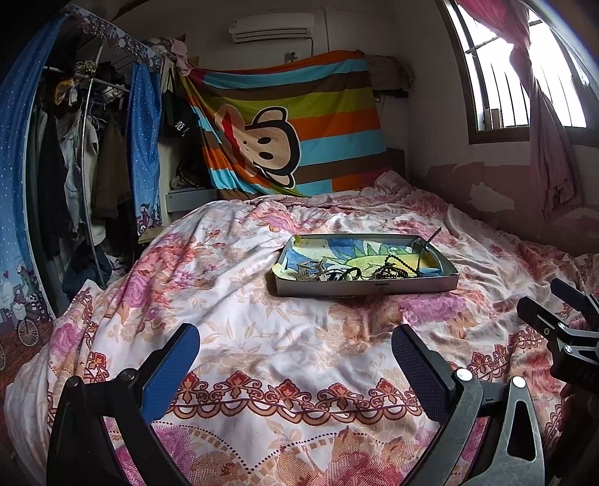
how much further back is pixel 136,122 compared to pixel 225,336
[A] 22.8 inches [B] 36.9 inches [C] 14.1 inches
[A]
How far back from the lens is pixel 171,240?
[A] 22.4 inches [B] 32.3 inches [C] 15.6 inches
[A]
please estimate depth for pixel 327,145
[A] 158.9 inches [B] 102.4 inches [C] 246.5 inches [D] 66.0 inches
[D]
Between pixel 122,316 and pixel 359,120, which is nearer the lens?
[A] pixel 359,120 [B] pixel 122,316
[B]
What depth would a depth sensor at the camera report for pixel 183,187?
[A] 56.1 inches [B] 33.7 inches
[A]
